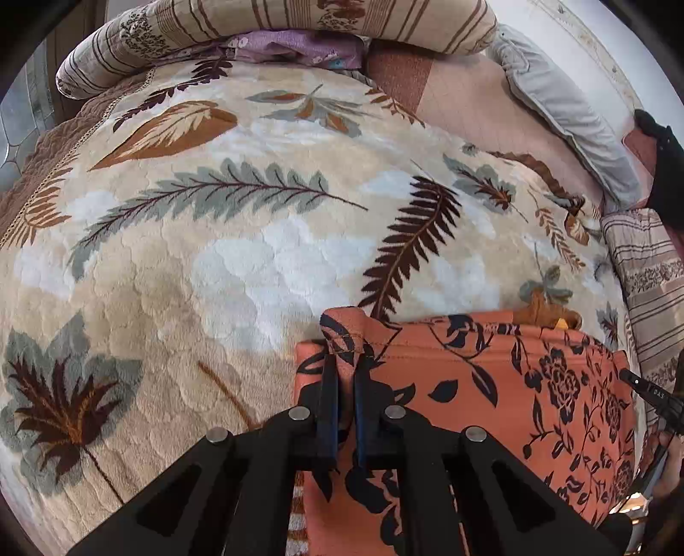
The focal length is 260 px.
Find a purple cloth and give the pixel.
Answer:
[295, 46]

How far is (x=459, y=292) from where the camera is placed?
204mm

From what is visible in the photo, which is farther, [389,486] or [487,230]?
[487,230]

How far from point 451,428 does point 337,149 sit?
0.259 m

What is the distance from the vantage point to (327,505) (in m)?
0.090

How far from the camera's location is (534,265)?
10.48 inches

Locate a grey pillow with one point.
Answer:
[568,115]

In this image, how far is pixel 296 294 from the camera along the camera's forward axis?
15.8cm

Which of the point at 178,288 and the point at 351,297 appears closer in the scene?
the point at 178,288

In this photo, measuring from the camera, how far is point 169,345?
119 millimetres

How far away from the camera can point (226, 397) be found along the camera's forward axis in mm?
118

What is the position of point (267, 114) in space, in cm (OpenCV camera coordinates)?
(-8.4, -20.6, 24.2)

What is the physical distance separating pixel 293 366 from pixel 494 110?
0.542 m

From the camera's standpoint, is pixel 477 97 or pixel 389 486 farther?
pixel 477 97

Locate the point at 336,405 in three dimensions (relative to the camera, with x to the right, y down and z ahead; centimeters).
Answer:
(-0.2, 3.8, 8.5)

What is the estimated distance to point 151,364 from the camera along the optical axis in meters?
0.111

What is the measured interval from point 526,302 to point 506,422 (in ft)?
0.506

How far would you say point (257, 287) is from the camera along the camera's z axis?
0.502 feet

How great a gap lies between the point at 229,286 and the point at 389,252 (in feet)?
0.392
